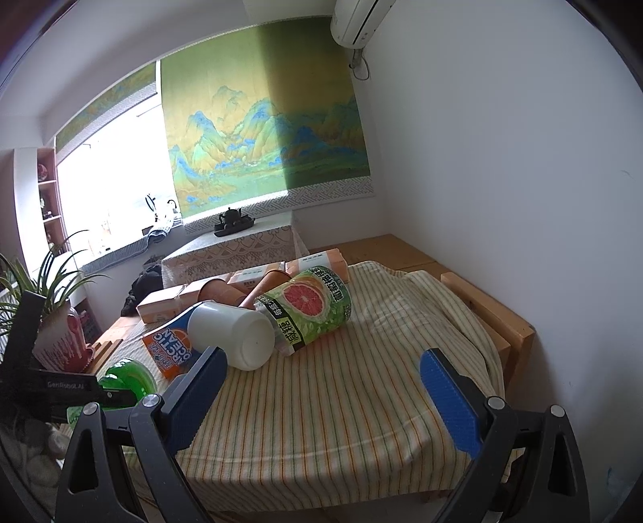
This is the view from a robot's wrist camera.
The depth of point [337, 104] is 1488 mm.
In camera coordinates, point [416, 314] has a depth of 314 mm.
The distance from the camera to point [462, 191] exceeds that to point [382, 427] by 701 mm.
